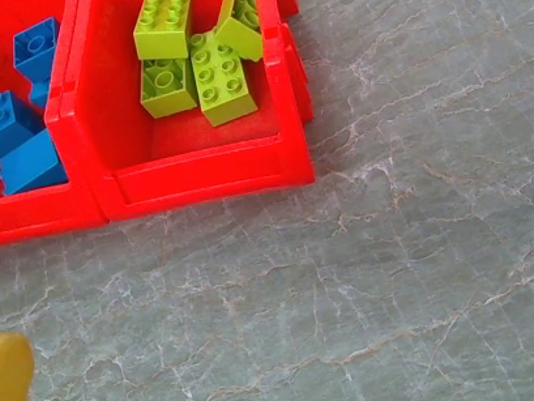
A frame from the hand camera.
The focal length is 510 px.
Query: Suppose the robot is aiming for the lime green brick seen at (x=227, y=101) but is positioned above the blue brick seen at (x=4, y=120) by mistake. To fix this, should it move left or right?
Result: right
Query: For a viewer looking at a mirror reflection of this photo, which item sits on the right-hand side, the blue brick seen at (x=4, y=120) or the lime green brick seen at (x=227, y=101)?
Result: the blue brick
